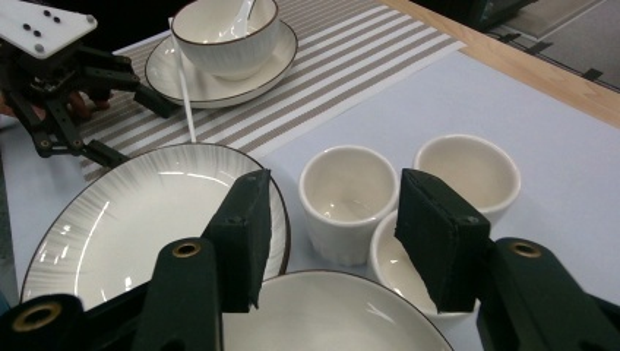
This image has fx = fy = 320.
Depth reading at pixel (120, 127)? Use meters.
0.354

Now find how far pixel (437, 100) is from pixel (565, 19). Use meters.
1.858

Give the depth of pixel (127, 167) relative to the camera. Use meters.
0.266

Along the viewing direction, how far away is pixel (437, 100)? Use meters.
0.337

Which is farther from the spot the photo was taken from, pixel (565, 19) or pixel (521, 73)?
pixel (565, 19)

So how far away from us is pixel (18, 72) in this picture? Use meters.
0.262

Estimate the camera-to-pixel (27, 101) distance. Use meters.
0.267

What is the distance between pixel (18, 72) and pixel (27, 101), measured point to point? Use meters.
0.024

